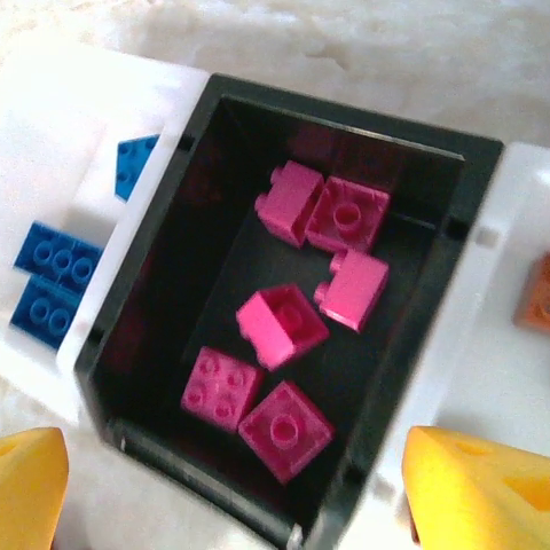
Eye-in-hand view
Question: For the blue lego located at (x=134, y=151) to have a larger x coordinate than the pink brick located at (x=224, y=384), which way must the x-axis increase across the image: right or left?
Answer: left

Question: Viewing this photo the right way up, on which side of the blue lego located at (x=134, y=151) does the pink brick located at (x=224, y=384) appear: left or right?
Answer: right

